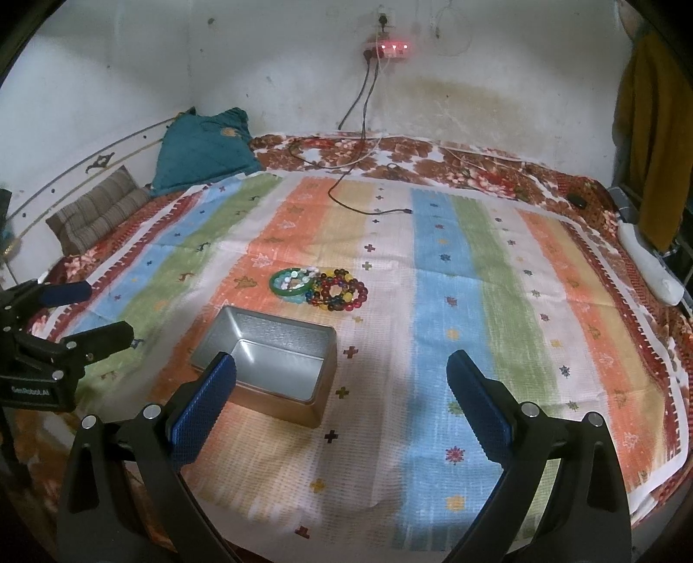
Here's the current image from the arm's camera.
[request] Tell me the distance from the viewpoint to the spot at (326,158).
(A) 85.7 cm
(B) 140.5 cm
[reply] A
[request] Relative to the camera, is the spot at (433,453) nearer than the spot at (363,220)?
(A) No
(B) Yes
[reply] B
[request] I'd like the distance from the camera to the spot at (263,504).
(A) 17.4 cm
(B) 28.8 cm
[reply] A
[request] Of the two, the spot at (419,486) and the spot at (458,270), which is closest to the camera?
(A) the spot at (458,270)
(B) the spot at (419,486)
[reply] B
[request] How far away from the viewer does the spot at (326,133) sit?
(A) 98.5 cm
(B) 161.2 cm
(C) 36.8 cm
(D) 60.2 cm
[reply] A
